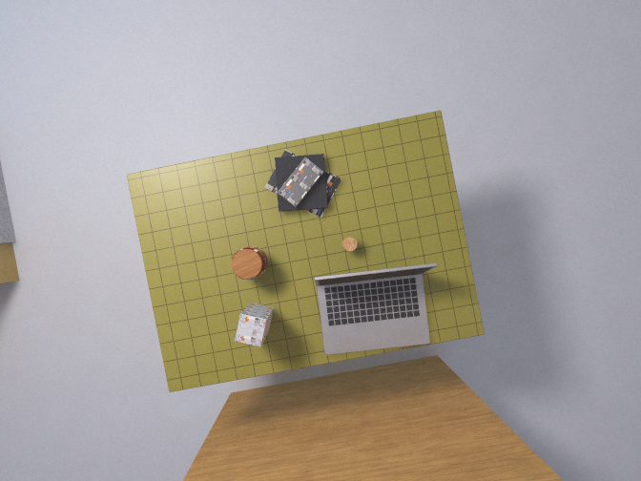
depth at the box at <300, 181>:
4.4 ft
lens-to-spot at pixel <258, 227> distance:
4.5 ft
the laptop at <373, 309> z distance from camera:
4.5 ft
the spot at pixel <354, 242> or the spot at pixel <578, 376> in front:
The spot at pixel <354, 242>
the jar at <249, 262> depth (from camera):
4.1 ft
